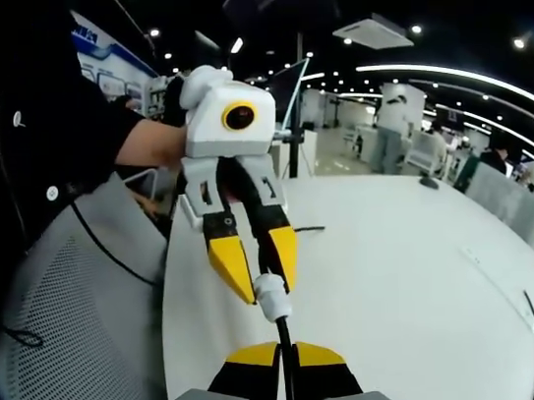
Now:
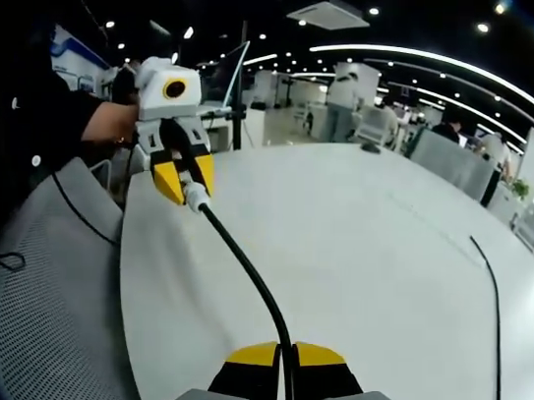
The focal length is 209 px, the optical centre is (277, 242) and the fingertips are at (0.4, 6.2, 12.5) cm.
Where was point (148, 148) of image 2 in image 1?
[199, 206]
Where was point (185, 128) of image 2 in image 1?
[252, 173]
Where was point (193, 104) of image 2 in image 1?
[264, 140]
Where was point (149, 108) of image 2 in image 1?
[202, 141]
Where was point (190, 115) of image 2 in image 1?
[259, 154]
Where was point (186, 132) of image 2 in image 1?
[253, 180]
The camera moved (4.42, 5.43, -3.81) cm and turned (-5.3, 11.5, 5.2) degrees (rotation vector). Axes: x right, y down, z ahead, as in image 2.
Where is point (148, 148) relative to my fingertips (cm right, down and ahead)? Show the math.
In image 1: (199, 206)
Lens distortion: too large to triangulate
Depth ≈ 17.0 cm
Right of the camera ≈ -13.4 cm
Down from the camera ≈ -9.7 cm
From the fingertips = (right, down, depth) − fingertips = (-13.4, -9.7, 17.0) − (0.4, 6.2, 12.5) = (-13.8, -15.9, 4.5) cm
Would closing now pinch that exact spot? no
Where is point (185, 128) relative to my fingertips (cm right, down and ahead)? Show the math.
In image 1: (252, 173)
Lens distortion: too large to triangulate
Depth ≈ 20.3 cm
Right of the camera ≈ -10.9 cm
Down from the camera ≈ -13.5 cm
From the fingertips = (right, down, depth) − fingertips = (-10.9, -13.5, 20.3) − (0.4, 6.2, 12.5) = (-11.3, -19.7, 7.8) cm
Would closing now pinch that exact spot? no
